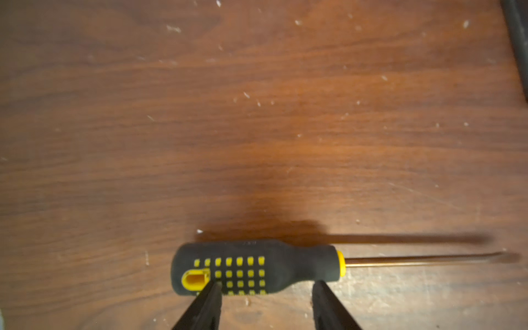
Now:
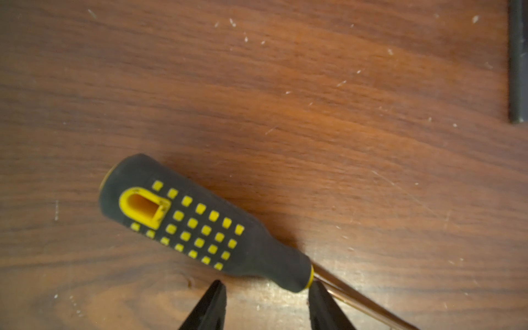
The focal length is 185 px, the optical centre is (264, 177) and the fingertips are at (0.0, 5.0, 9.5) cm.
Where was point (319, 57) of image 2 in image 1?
[320, 101]
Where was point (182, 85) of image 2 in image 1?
[217, 150]
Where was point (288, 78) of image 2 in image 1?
[298, 124]
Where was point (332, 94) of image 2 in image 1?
[338, 127]
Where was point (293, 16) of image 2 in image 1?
[292, 75]
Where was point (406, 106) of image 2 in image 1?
[411, 119]
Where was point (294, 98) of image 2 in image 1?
[305, 139]
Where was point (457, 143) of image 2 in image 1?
[472, 139]
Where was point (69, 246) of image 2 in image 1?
[158, 282]
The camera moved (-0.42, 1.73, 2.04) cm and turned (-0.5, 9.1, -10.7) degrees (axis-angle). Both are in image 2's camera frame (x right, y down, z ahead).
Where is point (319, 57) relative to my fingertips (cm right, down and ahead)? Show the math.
Match in image 1: (320, 101)
Lens distortion: small
Without the rotation = (320, 101) rotated by (0.5, -9.1, 10.7) degrees = (302, 111)
Disparity in y = 111 - 57 = 54 px
Pixels from centre = 111 - 177 = -66 px
Depth = (focal length × move down - pixels from centre × move ahead) / disparity = (185 × 1.73 - (-66) × 2.04) / 54 = (320.05 - (-134.64)) / 54 = 454.69 / 54 = 8.4 cm
Right of the camera ≈ 2.5 cm
Down from the camera ≈ -5.1 cm
Offset = (right, down, depth) - fingertips = (2.5, -5.1, 8.4) - (0.0, 5.0, 9.5) = (2.5, -10.1, -1.1) cm
Between the fingers? no
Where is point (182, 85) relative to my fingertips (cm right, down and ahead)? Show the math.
Match in image 1: (217, 150)
Lens distortion: small
Without the rotation = (217, 150) rotated by (0.5, -9.1, 10.7) degrees = (191, 135)
Disparity in y = 135 - 85 = 50 px
Pixels from centre = 135 - 177 = -42 px
Depth = (focal length × move down - pixels from centre × move ahead) / disparity = (185 × 1.73 - (-42) × 2.04) / 50 = (320.05 - (-85.68)) / 50 = 405.73 / 50 = 8.1 cm
Right of the camera ≈ -3.6 cm
Down from the camera ≈ -3.8 cm
Offset = (right, down, depth) - fingertips = (-3.6, -3.8, 8.1) - (0.0, 5.0, 9.5) = (-3.6, -8.8, -1.4) cm
Between the fingers? no
